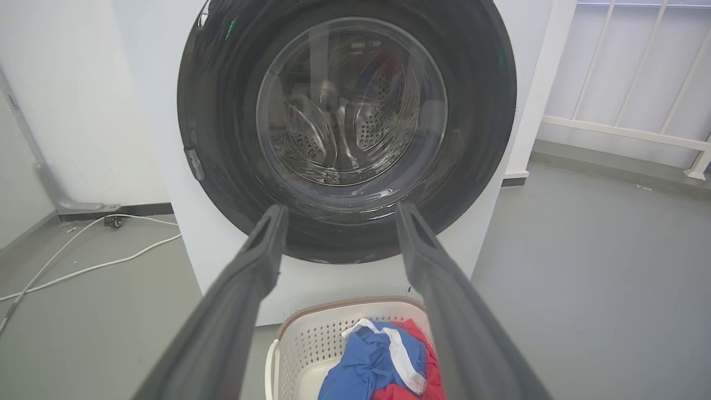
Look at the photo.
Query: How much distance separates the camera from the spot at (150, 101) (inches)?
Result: 14.4
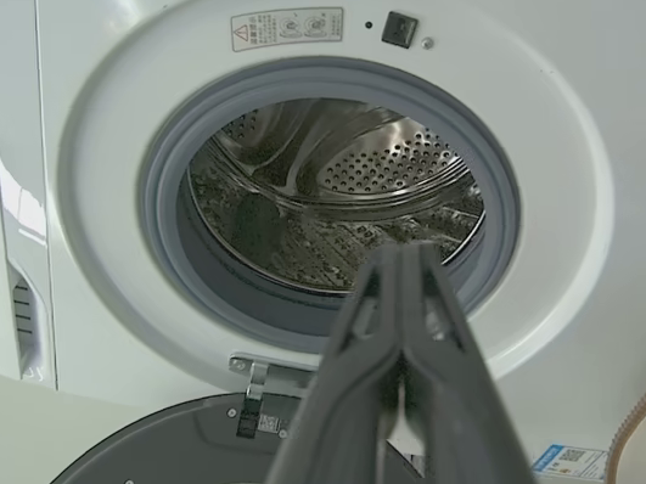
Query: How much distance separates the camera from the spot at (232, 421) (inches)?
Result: 25.2
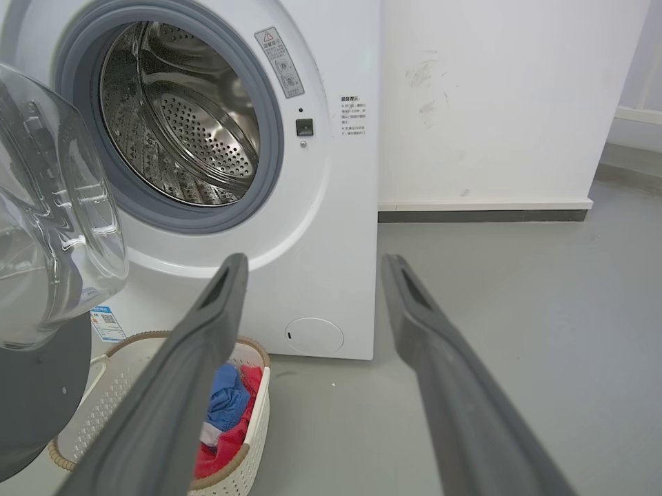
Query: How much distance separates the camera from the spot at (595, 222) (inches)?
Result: 43.6
